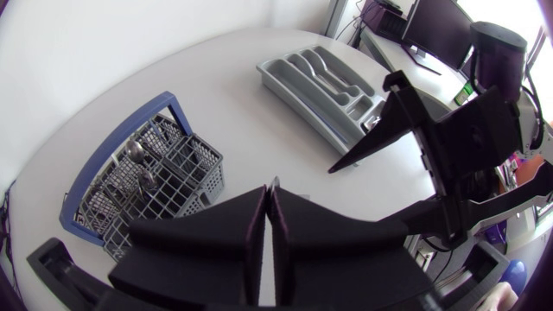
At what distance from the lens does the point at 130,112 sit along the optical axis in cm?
42.2

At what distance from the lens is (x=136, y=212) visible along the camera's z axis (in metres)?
0.20

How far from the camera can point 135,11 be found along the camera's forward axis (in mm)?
372

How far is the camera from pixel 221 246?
0.122 feet

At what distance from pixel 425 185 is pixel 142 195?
2.181 feet

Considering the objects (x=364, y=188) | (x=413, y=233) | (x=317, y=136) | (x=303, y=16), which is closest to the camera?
(x=413, y=233)

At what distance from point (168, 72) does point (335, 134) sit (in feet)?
1.69

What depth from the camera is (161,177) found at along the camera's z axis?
0.766 feet

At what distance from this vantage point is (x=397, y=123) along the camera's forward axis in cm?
11.9

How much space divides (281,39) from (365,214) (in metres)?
0.68

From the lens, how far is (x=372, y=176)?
420 millimetres

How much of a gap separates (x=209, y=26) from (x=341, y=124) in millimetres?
577

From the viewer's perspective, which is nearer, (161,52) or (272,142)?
(272,142)

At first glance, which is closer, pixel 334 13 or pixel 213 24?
pixel 213 24

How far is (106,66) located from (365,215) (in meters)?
0.81

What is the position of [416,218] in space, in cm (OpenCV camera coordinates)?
(10.3, 5.4, 10.1)

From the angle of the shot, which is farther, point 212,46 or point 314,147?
point 212,46

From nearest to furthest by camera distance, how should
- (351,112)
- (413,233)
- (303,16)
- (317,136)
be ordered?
(413,233) < (317,136) < (351,112) < (303,16)

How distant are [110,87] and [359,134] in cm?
75.8

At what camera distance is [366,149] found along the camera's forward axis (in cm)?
13.1

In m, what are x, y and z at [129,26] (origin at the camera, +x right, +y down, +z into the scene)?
(-0.407, -0.336, 0.391)

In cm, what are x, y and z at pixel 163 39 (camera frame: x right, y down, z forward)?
(-34.7, -33.8, 52.0)

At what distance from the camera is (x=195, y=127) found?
428 mm
